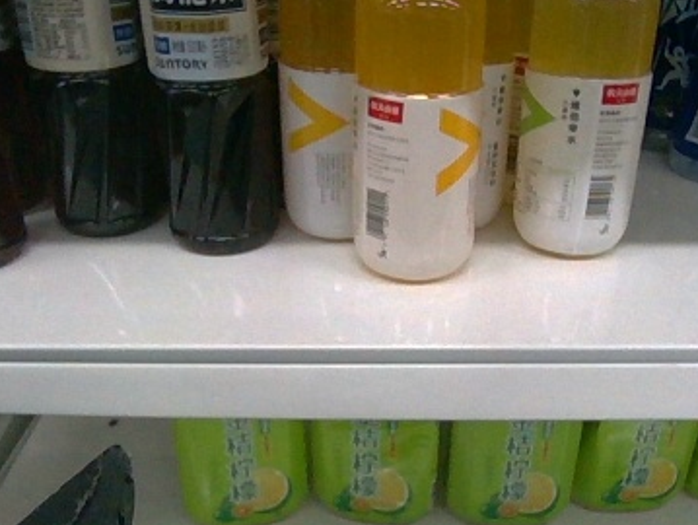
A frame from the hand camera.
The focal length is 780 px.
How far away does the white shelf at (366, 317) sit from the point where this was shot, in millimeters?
386 millimeters.
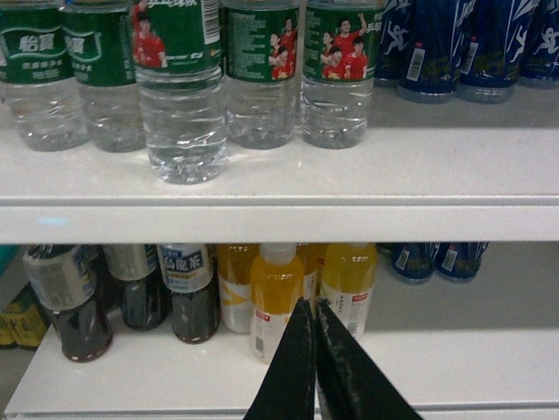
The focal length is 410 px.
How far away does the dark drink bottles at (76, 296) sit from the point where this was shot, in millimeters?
462 millimeters.
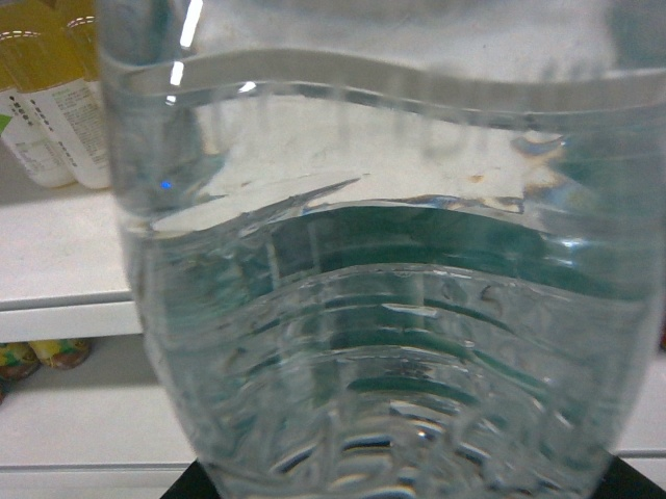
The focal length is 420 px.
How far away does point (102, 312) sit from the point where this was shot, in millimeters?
296 millimeters.
